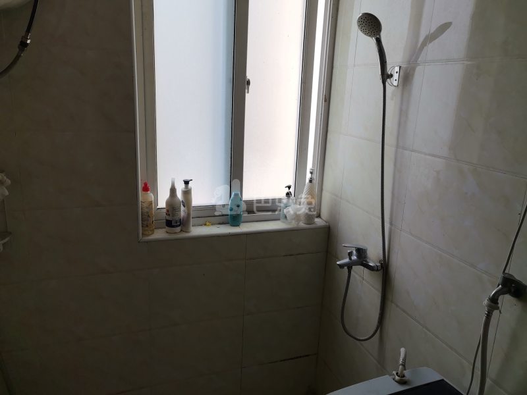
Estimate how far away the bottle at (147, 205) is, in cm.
177.2
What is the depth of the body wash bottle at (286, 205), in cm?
204.6
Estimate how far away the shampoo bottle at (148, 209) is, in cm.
177.2
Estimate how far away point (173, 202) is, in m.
1.80
